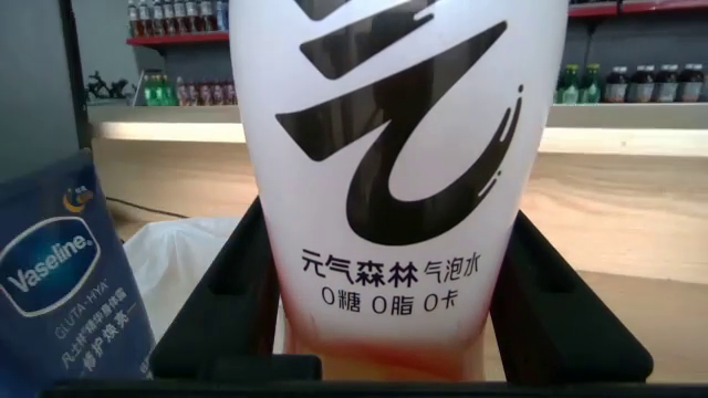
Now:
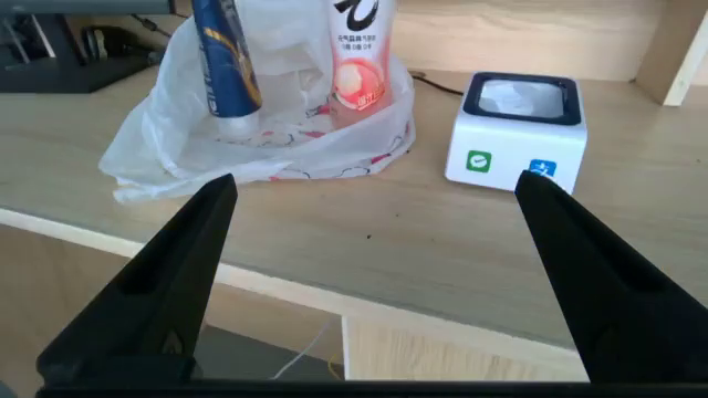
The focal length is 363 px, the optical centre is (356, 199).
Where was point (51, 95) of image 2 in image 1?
out of view
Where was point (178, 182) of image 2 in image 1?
out of view
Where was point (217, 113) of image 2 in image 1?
out of view
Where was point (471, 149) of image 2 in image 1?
out of view
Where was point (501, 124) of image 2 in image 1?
out of view
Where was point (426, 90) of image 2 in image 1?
hidden
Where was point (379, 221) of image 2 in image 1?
out of view
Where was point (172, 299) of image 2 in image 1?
on the gripper
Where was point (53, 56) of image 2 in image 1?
out of view
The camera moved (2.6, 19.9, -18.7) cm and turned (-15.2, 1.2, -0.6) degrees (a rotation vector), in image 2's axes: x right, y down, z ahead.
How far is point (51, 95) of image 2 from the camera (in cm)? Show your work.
Same point in image 1: out of view, so can't triangulate
Estimated depth ~ 56.3 cm
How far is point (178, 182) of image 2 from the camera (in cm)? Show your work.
Same point in image 1: out of view, so can't triangulate
Estimated depth ~ 27.1 cm
